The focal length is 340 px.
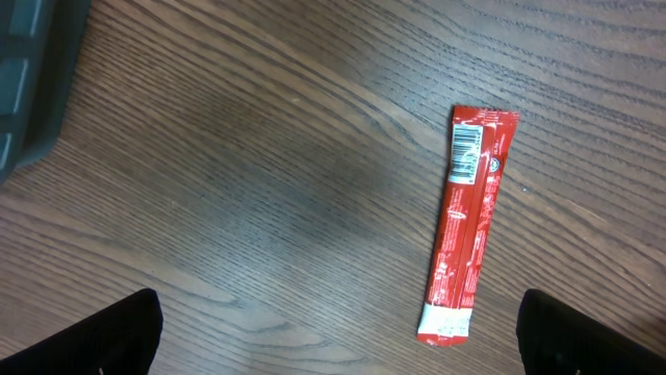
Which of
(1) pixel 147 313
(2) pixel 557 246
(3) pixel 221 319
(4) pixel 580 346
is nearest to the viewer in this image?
(4) pixel 580 346

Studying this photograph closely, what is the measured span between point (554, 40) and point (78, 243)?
31.9 cm

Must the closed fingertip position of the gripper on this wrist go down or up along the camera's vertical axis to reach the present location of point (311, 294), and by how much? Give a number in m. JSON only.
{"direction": "down", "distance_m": 0.039}

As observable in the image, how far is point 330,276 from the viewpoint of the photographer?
0.745ft

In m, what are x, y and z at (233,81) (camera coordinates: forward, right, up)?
(0.192, -0.058, 0.061)

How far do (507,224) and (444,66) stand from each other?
0.343 feet

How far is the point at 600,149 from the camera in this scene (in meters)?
0.195

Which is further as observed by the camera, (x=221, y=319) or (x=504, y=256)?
(x=221, y=319)

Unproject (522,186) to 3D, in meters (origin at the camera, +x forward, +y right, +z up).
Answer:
(0.203, 0.113, 0.001)

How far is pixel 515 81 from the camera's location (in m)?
0.186

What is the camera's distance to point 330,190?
0.686ft

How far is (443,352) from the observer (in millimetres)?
241

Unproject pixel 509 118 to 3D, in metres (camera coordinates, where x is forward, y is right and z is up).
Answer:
(0.187, 0.097, 0.039)

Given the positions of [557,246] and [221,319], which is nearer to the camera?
[557,246]

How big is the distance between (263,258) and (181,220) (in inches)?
2.32

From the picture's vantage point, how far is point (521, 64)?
18.3 cm

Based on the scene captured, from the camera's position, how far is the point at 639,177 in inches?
7.82

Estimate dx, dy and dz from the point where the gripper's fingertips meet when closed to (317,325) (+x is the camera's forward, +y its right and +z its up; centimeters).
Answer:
(14.4, -1.1, -6.3)

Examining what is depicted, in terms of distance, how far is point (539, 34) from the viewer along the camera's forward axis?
179 mm

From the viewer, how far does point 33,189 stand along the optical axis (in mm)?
218

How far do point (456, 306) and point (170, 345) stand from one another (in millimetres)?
209

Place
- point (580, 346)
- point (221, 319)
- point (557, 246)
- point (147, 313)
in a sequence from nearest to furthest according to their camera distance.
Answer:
point (580, 346), point (147, 313), point (557, 246), point (221, 319)

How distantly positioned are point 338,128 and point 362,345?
0.156m

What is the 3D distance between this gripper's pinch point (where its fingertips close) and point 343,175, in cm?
11.8

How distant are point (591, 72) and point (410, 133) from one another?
0.337 ft

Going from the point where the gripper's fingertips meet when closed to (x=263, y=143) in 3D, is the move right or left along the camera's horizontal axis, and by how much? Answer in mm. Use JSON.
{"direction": "left", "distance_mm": 42}
